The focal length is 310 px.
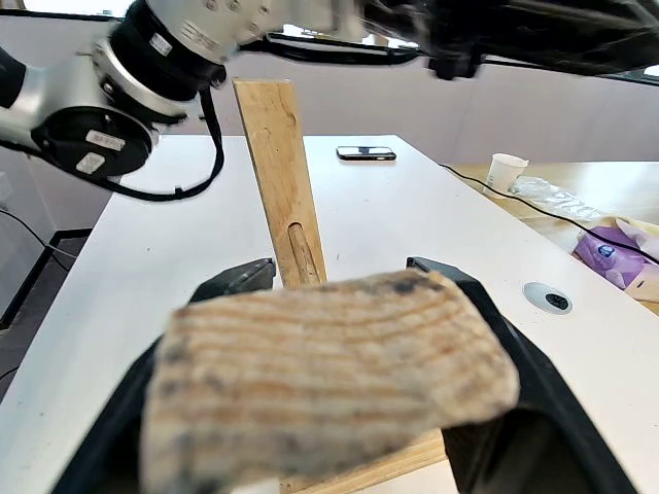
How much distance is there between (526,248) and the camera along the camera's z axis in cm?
47.6

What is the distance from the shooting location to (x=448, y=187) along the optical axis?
66.0 cm

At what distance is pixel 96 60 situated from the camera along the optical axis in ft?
0.67

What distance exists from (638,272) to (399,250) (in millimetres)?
316

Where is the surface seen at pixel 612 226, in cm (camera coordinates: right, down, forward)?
(43.4, -5.0, 48.9)

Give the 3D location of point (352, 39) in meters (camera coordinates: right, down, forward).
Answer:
(0.010, -0.129, 0.184)

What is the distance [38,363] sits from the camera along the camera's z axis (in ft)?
0.91

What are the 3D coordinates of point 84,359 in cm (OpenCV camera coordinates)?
(-22.6, 9.1, 28.3)

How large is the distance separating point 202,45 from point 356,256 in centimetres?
29.5

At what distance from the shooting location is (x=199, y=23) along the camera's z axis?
18.5 cm

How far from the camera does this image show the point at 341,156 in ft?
2.51

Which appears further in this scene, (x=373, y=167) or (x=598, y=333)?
(x=373, y=167)

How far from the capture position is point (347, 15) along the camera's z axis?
0.17 metres

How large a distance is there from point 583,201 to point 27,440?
36.60 inches

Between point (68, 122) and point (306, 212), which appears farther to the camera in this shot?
point (68, 122)

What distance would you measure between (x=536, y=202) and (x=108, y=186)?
0.73m

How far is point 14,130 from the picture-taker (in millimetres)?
208

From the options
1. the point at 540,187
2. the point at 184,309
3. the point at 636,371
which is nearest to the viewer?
the point at 184,309

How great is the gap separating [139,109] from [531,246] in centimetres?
51.8

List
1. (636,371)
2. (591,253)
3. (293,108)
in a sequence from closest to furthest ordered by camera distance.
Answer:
(293,108) < (636,371) < (591,253)

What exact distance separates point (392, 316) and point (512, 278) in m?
0.42

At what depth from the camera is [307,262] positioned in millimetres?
138

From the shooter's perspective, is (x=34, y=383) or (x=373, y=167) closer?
(x=34, y=383)
